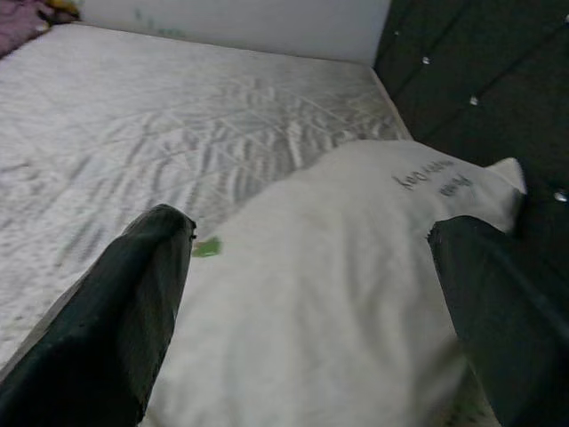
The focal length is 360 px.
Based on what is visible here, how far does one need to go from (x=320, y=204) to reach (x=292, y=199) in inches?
1.41

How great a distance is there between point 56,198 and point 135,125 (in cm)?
26.9

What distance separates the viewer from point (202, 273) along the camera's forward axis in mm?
361

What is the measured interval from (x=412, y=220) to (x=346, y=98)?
734mm

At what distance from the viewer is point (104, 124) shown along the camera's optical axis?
2.599 feet

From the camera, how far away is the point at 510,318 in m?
0.069

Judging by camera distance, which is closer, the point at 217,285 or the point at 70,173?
the point at 217,285

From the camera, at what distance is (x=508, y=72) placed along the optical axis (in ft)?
1.954

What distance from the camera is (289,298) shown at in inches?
12.72

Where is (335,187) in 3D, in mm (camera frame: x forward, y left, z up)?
(450, -64, 29)

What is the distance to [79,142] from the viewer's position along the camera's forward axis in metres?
0.726

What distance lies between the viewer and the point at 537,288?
6.5 cm

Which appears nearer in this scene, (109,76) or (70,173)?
(70,173)

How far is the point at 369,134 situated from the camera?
3.003 feet

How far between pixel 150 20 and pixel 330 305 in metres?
1.284

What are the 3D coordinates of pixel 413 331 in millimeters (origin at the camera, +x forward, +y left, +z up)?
(316, -114, -105)

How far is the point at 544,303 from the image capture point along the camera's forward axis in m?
0.062

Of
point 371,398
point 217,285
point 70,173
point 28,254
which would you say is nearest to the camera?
point 371,398

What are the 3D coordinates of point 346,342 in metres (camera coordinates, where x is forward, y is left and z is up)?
(0.298, -0.052, -0.109)

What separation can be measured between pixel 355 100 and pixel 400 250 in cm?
77.1

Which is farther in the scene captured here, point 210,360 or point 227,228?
point 227,228

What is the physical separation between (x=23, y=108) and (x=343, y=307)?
842mm

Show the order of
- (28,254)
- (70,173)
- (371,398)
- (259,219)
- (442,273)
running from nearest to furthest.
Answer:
1. (442,273)
2. (371,398)
3. (259,219)
4. (28,254)
5. (70,173)
